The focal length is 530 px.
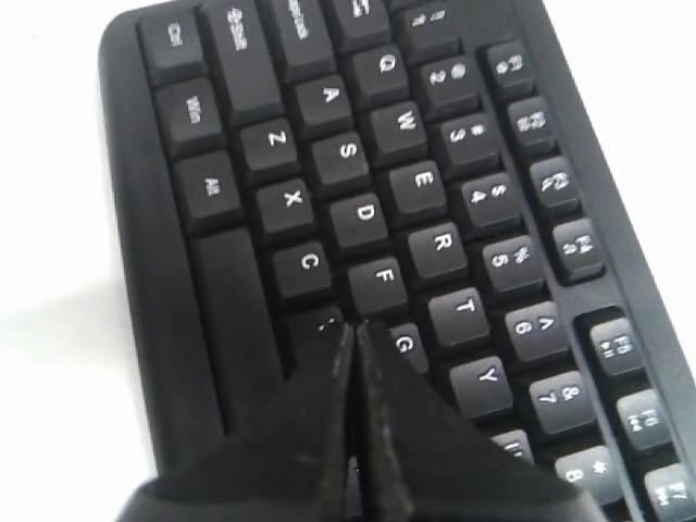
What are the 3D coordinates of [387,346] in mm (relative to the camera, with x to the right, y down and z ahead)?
(8, 20, 103)

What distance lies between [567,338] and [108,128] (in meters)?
0.15

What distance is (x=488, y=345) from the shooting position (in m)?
0.15

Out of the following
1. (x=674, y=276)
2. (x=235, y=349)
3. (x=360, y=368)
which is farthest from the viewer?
(x=674, y=276)

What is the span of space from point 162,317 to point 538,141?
4.67 inches

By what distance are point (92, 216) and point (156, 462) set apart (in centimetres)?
7.6

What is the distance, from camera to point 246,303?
147 mm

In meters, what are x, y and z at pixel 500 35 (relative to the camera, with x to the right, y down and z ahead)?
(0.048, -0.063, 0.167)

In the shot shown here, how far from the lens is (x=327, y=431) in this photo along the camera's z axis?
0.236 feet

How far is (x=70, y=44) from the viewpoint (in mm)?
182

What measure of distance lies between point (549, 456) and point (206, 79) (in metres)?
0.14

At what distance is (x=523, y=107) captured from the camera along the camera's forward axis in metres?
0.16

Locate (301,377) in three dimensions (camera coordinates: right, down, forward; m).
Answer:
(-0.008, 0.023, 0.089)

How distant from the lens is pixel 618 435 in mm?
140

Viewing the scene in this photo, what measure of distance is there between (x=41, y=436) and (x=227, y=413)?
58 millimetres

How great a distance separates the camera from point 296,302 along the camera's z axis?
0.15m

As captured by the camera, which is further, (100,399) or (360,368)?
(100,399)

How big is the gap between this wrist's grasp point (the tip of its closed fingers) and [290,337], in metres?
0.03

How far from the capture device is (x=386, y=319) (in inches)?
5.81

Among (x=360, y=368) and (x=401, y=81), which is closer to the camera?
(x=360, y=368)

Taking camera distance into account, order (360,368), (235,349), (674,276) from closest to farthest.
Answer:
(360,368) → (235,349) → (674,276)

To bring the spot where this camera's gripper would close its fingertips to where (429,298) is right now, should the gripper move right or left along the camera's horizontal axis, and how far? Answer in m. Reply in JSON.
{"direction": "right", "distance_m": 0.021}

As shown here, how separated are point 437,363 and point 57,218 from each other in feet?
0.41

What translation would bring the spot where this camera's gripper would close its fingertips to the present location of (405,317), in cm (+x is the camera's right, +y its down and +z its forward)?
(1.4, -1.2, 2.8)

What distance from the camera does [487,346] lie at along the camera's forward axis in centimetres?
14.7

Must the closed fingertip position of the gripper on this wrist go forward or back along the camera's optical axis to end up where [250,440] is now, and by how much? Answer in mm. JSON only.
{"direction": "back", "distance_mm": 52}

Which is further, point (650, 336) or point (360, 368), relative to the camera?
point (650, 336)
